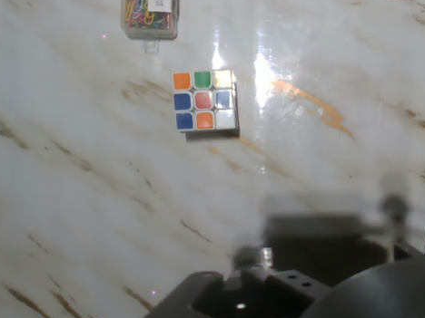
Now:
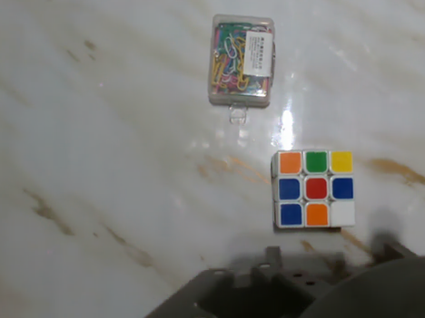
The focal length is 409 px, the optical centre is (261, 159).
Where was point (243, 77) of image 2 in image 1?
[150, 13]
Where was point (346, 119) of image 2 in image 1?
[241, 46]
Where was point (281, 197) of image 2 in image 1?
[176, 108]
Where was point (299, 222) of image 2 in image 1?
[191, 126]
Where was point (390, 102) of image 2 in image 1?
[277, 30]
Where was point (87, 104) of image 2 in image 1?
[28, 43]
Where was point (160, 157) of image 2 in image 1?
[91, 84]
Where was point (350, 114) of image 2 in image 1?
[245, 42]
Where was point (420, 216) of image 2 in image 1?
[301, 123]
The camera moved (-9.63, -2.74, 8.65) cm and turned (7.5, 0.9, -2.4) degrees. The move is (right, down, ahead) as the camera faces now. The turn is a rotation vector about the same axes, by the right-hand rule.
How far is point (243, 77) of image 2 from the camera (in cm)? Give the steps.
Match in image 1: (150, 13)
Lens distortion: small
With the camera's turn undone = (150, 13) rotated by (-7.5, -0.9, 2.4) degrees = (152, 66)
Shift in x = 152 - 243 = -91 px
Pixels from centre = 152 - 261 = -109 px
Depth = (focal length · move right - pixels from centre · move ahead) / shift = (409 · (-9.63) - (-109) · 8.65) / (-91) = (-3938.67 - (-942.85)) / (-91) = -2995.82 / (-91) = 32.9 cm
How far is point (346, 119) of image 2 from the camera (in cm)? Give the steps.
Match in image 1: (241, 46)
Lens distortion: small
With the camera's turn undone = (241, 46) rotated by (-7.5, -0.9, 2.4) degrees = (239, 101)
Shift in x = 239 - 346 = -107 px
Pixels from centre = 239 - 261 = -22 px
Depth = (focal length · move right - pixels from centre · move ahead) / shift = (409 · (-9.63) - (-22) · 8.65) / (-107) = (-3938.67 - (-190.3)) / (-107) = -3748.37 / (-107) = 35.0 cm
